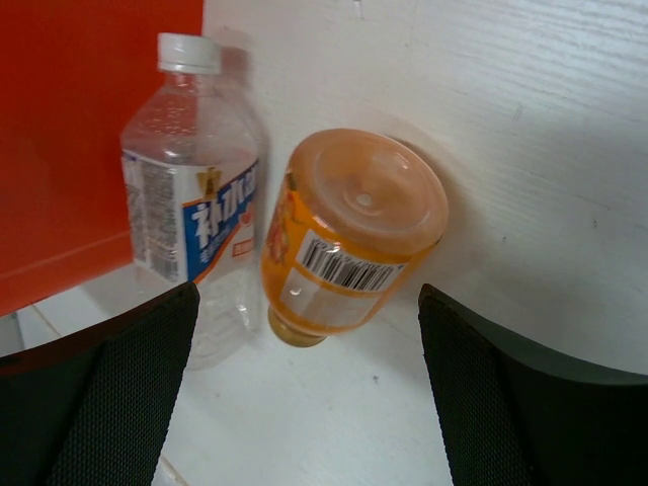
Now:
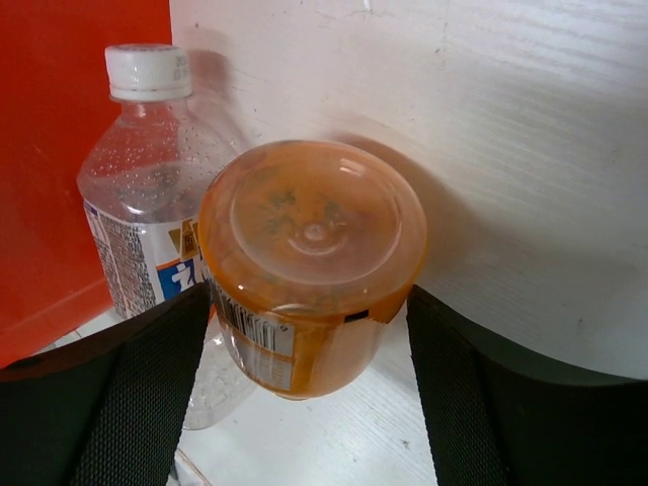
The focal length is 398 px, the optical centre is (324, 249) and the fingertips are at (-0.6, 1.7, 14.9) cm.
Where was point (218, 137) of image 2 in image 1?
[235, 112]
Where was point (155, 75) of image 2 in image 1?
[197, 55]
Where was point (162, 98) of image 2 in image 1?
[200, 72]
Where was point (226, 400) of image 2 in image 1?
[217, 350]
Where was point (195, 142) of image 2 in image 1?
[219, 111]
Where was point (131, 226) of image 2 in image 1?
[167, 166]
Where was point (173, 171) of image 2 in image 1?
[202, 129]
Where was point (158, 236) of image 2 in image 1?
[187, 177]
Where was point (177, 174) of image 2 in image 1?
[205, 132]
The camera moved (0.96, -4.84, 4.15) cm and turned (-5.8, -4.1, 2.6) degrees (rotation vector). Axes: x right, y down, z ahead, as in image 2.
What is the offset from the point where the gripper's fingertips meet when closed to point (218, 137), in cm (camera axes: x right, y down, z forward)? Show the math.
Same point in image 1: (235, 112)
Lens distortion: small
Without the rotation = (235, 112) rotated by (5.8, 4.1, -2.6) degrees = (254, 71)
Shift in y = 71 - 137 = -66 px
Pixels from centre = 71 - 249 = -178 px
Depth = (focal length * move down - pixels from centre * move ahead) / shift = (398 * (-4.84) - (-178) * 4.15) / (-66) = (-1926.32 - (-738.7)) / (-66) = -1187.62 / (-66) = 18.0 cm
Right of the camera = (x - centre x) * depth / focal length = (218 - 324) * 18.0 / 398 = -4.8 cm
Down from the camera = (y - centre y) * depth / focal length = (137 - 249) * 18.0 / 398 = -5.1 cm
Offset = (right, down, depth) - fingertips = (-4.8, -5.1, 18.0) - (-0.6, 1.7, 14.9) = (-4.2, -6.8, 3.1) cm
Would the fingertips close on that exact spot? no
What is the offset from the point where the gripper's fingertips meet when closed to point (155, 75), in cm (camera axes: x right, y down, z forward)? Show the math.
Same point in image 1: (197, 55)
Lens distortion: small
Without the rotation = (197, 55) rotated by (5.8, 4.1, -2.6) degrees = (212, 13)
Shift in y = 13 - 75 = -62 px
Pixels from centre = 13 - 249 = -236 px
Depth = (focal length * move down - pixels from centre * move ahead) / shift = (398 * (-4.84) - (-236) * 4.15) / (-62) = (-1926.32 - (-979.4)) / (-62) = -946.92 / (-62) = 15.3 cm
Right of the camera ≈ -6.6 cm
Down from the camera ≈ -6.8 cm
Offset = (right, down, depth) - fingertips = (-6.6, -6.8, 15.3) - (-0.6, 1.7, 14.9) = (-6.0, -8.5, 0.4) cm
Would the fingertips close on that exact spot? no
